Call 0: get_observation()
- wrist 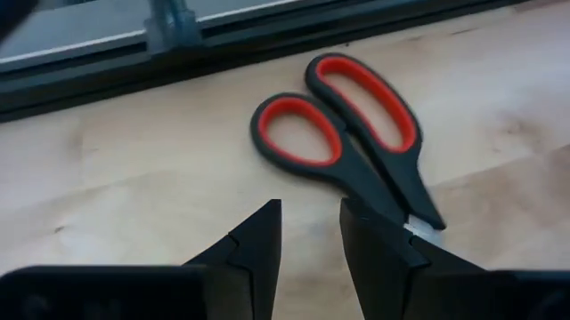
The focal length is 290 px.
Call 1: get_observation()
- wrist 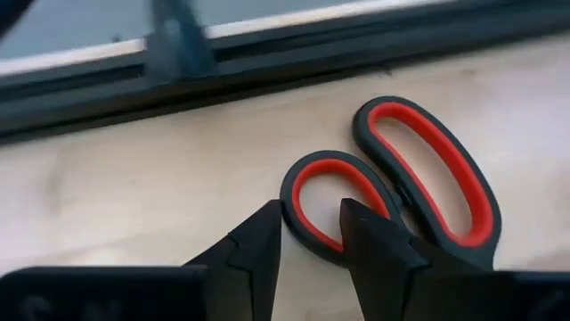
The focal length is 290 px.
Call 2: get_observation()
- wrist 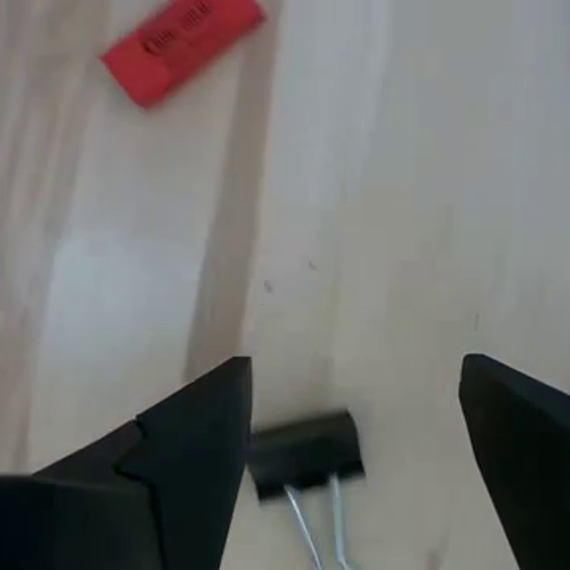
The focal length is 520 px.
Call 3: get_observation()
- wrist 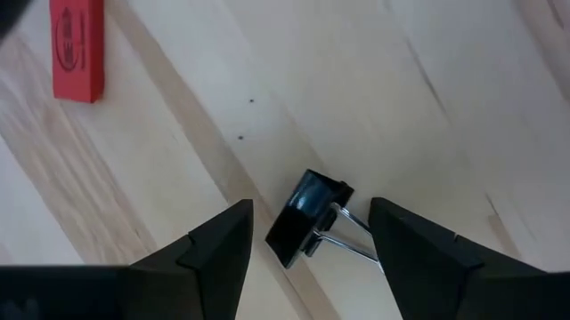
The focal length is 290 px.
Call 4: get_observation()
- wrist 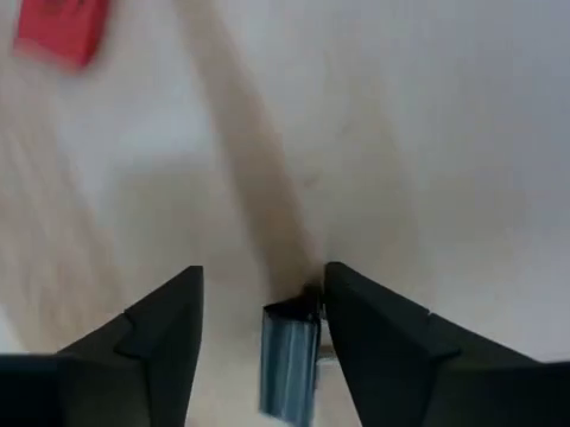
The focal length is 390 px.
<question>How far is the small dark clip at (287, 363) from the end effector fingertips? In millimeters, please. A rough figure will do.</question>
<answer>roughly 22 mm</answer>
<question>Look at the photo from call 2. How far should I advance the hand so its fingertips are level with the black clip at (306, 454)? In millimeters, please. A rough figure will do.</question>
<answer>roughly 30 mm</answer>
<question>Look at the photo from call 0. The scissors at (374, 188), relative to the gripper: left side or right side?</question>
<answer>right</answer>
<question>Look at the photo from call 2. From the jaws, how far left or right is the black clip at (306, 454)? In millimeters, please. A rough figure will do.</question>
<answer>12 mm to the left</answer>
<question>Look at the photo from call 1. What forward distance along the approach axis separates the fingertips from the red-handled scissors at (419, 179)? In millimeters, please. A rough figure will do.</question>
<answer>roughly 5 mm</answer>
